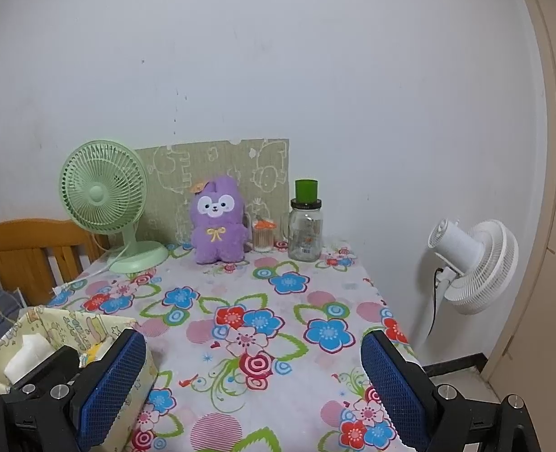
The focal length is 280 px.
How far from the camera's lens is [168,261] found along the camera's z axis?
2.176ft

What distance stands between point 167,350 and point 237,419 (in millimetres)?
164

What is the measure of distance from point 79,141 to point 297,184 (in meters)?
0.66

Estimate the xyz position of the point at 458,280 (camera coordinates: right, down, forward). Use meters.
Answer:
(0.525, 0.140, 0.669)

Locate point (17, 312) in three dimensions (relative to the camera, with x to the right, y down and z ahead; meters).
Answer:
(-0.974, 0.298, 0.662)

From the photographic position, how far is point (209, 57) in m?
0.63

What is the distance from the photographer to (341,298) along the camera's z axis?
507 mm

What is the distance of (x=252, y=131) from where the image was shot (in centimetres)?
70.6

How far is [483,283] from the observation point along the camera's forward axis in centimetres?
56.6

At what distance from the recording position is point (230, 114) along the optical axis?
68.7 centimetres

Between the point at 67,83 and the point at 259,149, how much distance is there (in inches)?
25.68

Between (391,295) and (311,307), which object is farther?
(391,295)

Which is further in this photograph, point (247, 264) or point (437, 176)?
point (437, 176)

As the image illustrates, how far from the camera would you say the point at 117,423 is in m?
0.19

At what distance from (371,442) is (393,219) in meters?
0.67

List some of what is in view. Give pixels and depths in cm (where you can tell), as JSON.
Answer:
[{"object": "purple plush toy", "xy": [216, 226], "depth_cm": 64.5}, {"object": "white floor fan", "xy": [471, 262], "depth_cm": 63.1}, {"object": "pale yellow fabric box", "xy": [1, 354]}]

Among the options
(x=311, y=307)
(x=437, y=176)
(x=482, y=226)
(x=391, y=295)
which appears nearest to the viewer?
(x=311, y=307)

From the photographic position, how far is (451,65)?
65.0cm
